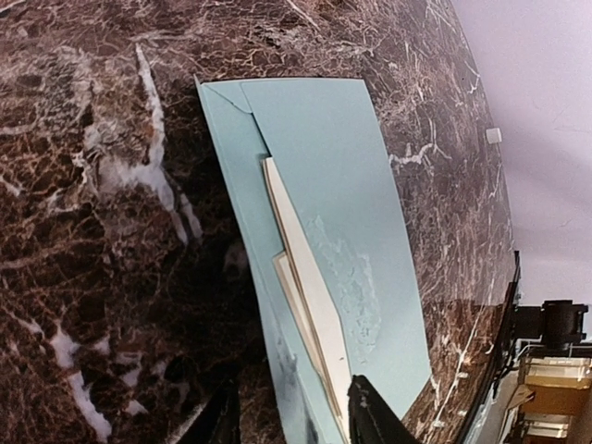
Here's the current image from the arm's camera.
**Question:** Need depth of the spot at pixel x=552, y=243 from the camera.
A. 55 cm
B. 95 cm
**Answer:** A. 55 cm

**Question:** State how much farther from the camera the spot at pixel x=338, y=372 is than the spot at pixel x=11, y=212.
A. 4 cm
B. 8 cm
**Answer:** B. 8 cm

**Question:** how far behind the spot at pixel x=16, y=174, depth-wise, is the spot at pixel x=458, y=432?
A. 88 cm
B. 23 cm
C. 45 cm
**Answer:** B. 23 cm

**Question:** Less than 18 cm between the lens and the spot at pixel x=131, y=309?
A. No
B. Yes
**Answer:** B. Yes

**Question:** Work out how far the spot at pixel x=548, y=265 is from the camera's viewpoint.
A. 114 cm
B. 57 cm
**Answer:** B. 57 cm

